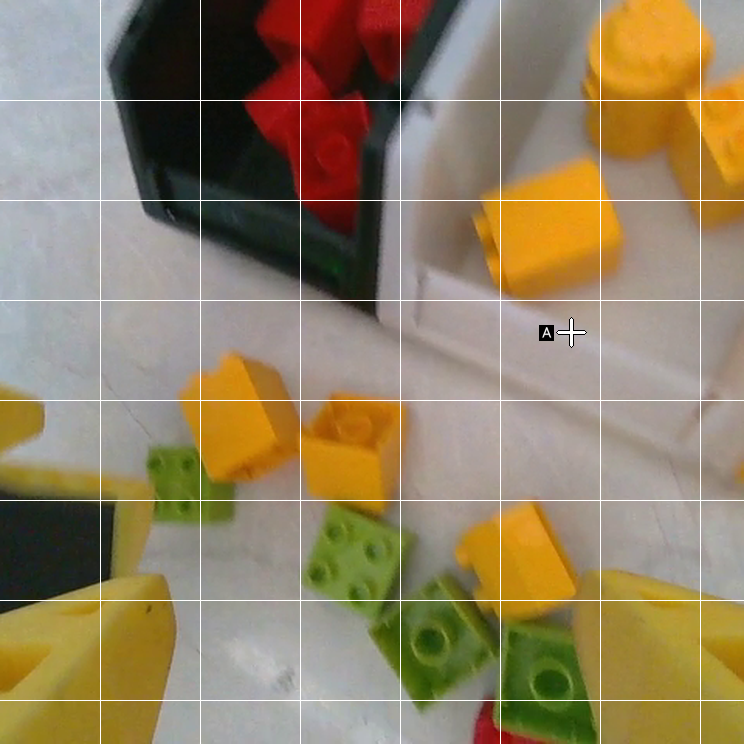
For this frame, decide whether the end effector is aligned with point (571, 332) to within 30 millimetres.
no
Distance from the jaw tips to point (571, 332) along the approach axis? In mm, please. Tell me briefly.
Point (571, 332): 101 millimetres.
